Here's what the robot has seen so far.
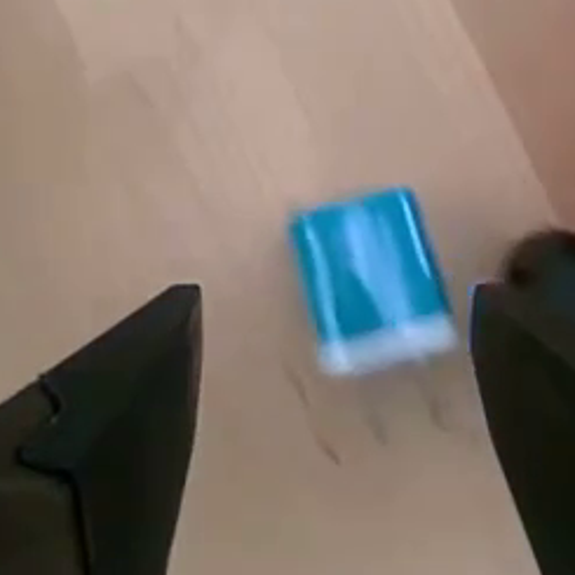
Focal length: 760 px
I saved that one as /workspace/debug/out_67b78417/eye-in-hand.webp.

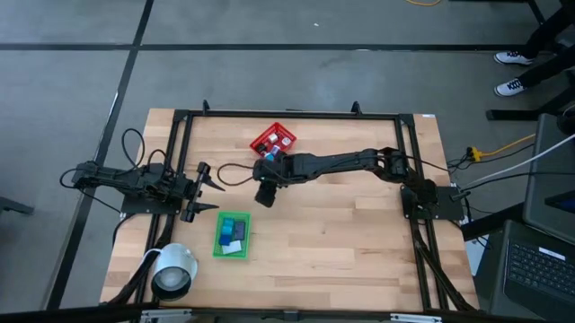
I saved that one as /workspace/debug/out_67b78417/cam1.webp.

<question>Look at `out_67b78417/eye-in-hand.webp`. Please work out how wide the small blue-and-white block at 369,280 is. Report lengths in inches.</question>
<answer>~1.0 inches</answer>
